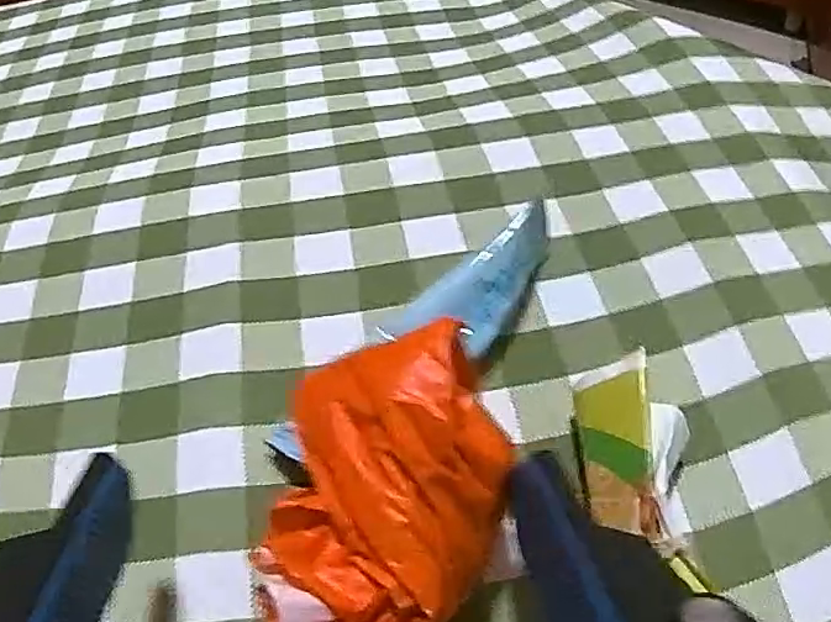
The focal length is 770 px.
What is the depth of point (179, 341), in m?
0.182
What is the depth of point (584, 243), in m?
0.192
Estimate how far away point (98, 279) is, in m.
0.201
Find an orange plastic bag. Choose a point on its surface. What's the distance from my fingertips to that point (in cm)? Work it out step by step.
Where the fingertips would meet: at (328, 481), depth ≈ 13.1 cm
Orange plastic bag: at (389, 531), depth ≈ 10.8 cm
Forward = object depth - fingertip depth = 10.8 - 13.1 = -2.3 cm
Right of the fingertips ≈ 0.9 cm
Down from the fingertips ≈ 0.2 cm
Total distance = √(forward² + right² + down²) = √((-2.3)² + 0.9² + 0.2²) = 2.5 cm
